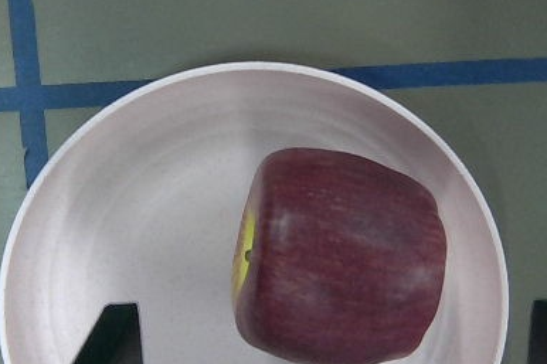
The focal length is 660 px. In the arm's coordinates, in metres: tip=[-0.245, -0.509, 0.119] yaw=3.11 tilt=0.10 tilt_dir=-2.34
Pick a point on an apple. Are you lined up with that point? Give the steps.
Apple: at (339, 255)
Spot straight below the gripper: (319, 272)
Offset right in the picture ≈ 0.006 m
Offset up in the picture ≈ 0.004 m
Picture right, in the arm's axes = (cos(yaw), sin(yaw)) = (cos(3.11), sin(3.11)) = (-1.000, 0.032)
Picture up, in the arm's axes = (-sin(yaw), cos(yaw)) = (-0.032, -1.000)
Move = offset right × picture right + offset up × picture up = 0.006 × (-1.000, 0.032) + 0.004 × (-0.032, -1.000) = (-0.006, -0.004) m
New position = tip + move = (-0.245, -0.509) + (-0.006, -0.004) = (-0.251, -0.513) m
Length of the move = √((-0.006)² + (-0.004)²) = 0.007 m
Lined up (within 0.02 m)? 0.007 < 0.02, so yes
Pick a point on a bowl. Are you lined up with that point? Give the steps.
Bowl: at (128, 217)
Spot straight below the gripper: (319, 272)
Offset right in the picture ≈ -0.071 m
Offset up in the picture ≈ 0.002 m
Picture right, in the arm's axes = (cos(yaw), sin(yaw)) = (cos(3.11), sin(3.11)) = (-1.000, 0.032)
Picture up, in the arm's axes = (-sin(yaw), cos(yaw)) = (-0.032, -1.000)
Move = offset right × picture right + offset up × picture up = -0.071 × (-1.000, 0.032) + 0.002 × (-0.032, -1.000) = (0.071, -0.004) m
New position = tip + move = (-0.245, -0.509) + (0.071, -0.004) = (-0.174, -0.513) m
Length of the move = √(0.071² + (-0.004)²) = 0.071 m
Lined up (within 0.02 m)? 0.071 ≥ 0.02, so no
